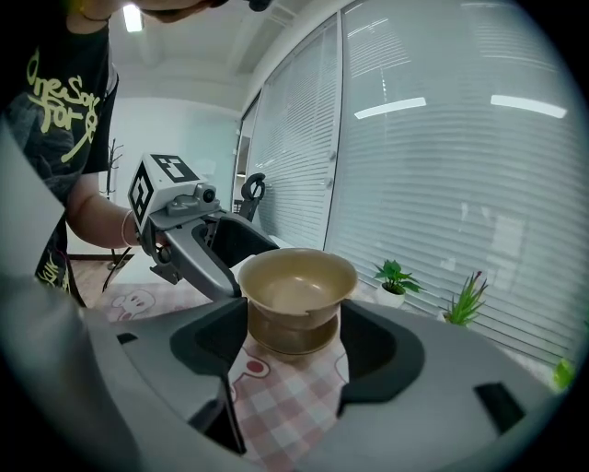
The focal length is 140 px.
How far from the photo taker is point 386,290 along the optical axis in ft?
0.844

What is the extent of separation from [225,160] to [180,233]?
2230mm

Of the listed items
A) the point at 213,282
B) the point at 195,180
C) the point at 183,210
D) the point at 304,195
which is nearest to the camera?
the point at 213,282

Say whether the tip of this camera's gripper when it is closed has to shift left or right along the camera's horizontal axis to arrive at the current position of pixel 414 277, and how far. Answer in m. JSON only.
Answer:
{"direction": "right", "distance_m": 0.304}

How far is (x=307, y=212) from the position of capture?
1.908ft

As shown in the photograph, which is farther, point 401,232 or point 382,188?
point 382,188

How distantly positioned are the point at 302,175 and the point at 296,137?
233 mm

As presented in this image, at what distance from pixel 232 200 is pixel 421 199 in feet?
7.143

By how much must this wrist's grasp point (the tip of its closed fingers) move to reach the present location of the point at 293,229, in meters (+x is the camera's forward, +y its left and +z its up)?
(0.564, -0.003, 0.077)

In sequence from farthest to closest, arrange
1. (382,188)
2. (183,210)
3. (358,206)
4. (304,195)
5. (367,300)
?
(304,195), (358,206), (382,188), (367,300), (183,210)

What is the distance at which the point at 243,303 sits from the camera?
0.260 feet

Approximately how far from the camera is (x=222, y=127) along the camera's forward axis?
1664mm

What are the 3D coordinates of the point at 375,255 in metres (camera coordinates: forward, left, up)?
(0.359, -0.234, -0.062)

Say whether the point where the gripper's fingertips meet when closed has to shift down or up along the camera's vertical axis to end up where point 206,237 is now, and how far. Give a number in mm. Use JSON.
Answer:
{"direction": "up", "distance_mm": 48}

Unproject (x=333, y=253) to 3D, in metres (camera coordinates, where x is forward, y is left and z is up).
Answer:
(0.473, -0.139, -0.067)

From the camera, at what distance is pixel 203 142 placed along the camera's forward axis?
1.585 m

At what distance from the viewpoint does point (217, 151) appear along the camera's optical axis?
1.724 m

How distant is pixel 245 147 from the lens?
6.229 ft

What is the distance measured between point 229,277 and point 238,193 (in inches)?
86.43

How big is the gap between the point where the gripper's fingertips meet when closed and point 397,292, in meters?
0.272

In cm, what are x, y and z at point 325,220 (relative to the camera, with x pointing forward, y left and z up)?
(47.4, -10.9, 4.6)

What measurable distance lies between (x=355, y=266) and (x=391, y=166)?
1.022 ft

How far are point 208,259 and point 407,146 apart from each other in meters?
0.471

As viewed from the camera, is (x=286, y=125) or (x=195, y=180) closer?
(x=195, y=180)

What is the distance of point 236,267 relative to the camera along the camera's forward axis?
0.356m

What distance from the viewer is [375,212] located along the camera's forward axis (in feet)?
1.169

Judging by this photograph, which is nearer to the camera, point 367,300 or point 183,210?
point 183,210
